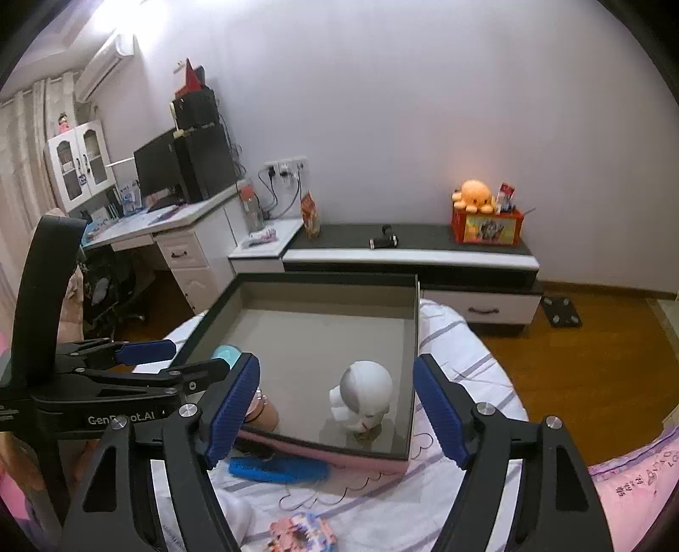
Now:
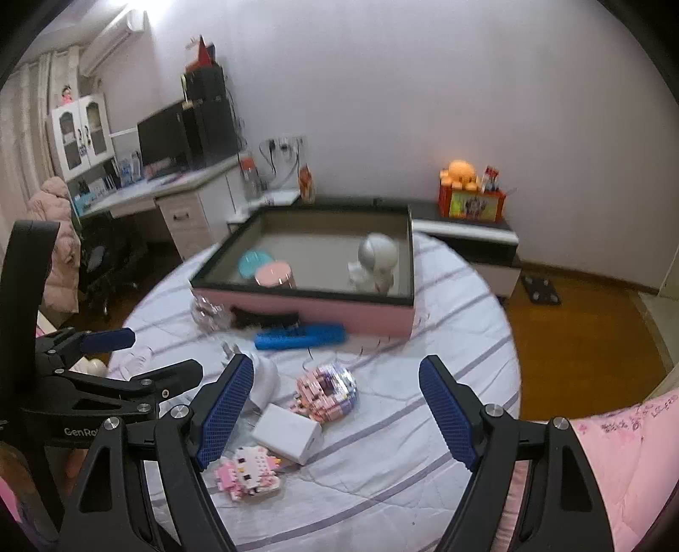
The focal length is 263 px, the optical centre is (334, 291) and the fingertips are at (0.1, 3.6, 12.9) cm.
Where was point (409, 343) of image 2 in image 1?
[402, 484]
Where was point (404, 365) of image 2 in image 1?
[392, 511]
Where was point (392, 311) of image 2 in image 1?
[380, 461]
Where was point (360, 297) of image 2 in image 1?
[340, 449]
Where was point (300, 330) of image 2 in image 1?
[277, 464]
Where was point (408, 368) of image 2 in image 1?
[397, 514]
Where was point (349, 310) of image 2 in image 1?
[330, 455]
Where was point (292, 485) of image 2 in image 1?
out of view
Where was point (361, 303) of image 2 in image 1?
[343, 454]
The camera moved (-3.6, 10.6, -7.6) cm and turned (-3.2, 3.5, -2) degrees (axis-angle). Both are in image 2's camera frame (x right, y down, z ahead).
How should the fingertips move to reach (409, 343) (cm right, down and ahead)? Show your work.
In image 1: (402, 484)
Lens distortion: too large to triangulate
Depth by eye: about 27.1 cm
Right of the camera: about 8.0 cm
Down from the camera: about 5.6 cm
From the fingertips = (right, down, depth) - fingertips = (8.0, 5.6, 27.1) - (0.1, 3.6, 12.9) = (7.9, 2.0, 14.2) cm
Between the fingers? no
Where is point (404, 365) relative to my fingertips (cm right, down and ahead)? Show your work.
In image 1: (392, 511)
Lens distortion: too large to triangulate
Depth by eye: about 25.0 cm
Right of the camera: about 7.0 cm
Down from the camera: about 7.5 cm
From the fingertips = (right, down, depth) - fingertips = (7.0, 7.5, 25.0) - (0.1, 3.6, 12.9) = (6.9, 3.9, 12.1) cm
Between the fingers? no
